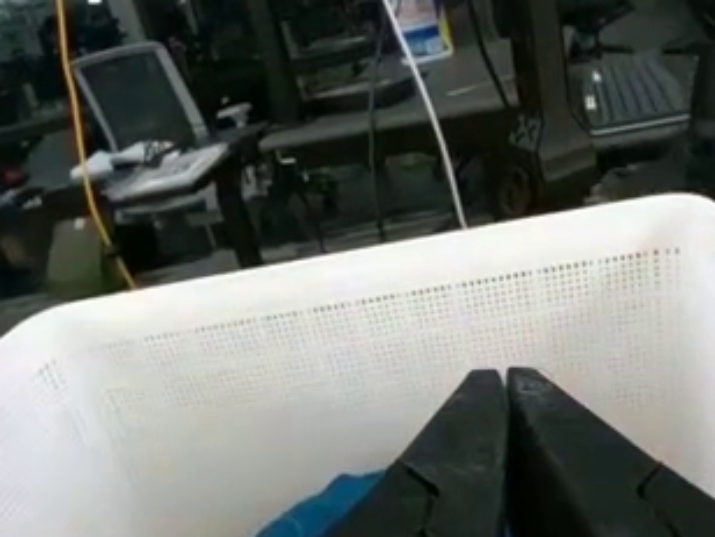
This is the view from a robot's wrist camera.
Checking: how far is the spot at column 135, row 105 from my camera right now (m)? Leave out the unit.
2.793
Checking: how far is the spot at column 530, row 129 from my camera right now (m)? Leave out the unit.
0.718
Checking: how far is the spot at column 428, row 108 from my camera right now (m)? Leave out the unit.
1.115
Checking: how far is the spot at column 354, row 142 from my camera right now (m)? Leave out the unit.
1.112
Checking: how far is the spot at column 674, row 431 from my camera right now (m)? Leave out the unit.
0.395
